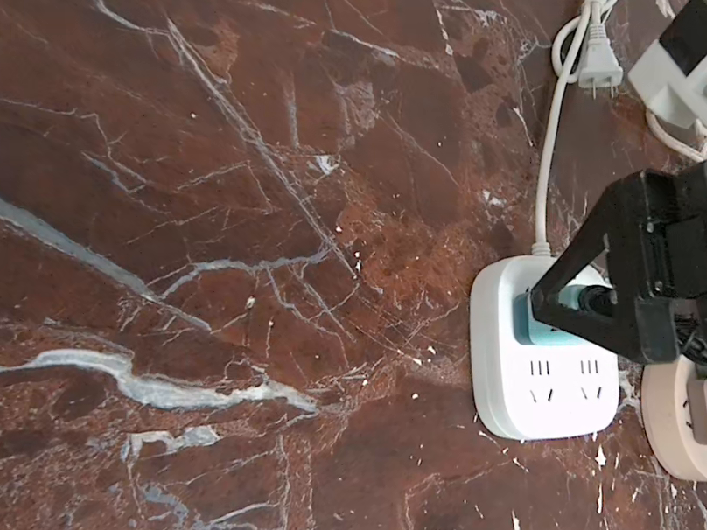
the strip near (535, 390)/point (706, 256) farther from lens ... strip near (535, 390)
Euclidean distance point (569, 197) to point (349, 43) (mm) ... 181
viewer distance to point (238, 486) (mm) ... 268
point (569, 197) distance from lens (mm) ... 398
